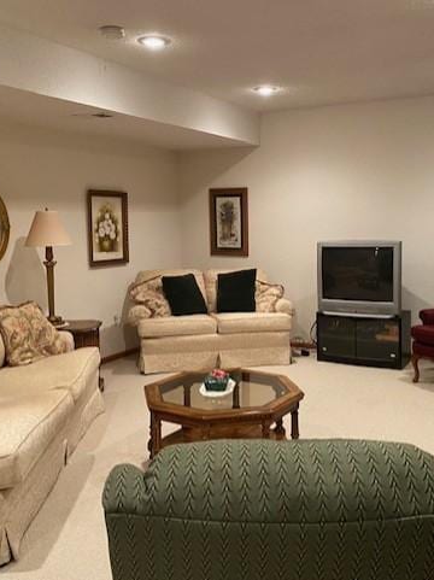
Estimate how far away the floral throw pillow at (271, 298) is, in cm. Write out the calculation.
Edges: (269, 282), (269, 312)
Physical size ≈ 30.5 cm
Size in pixels = 312 − 282 = 30 px
Focal length ≈ 590 px
Distance from the camera = focal length × physical size ÷ size in pixels = 590 × 30.5 ÷ 30 = 599.8 cm
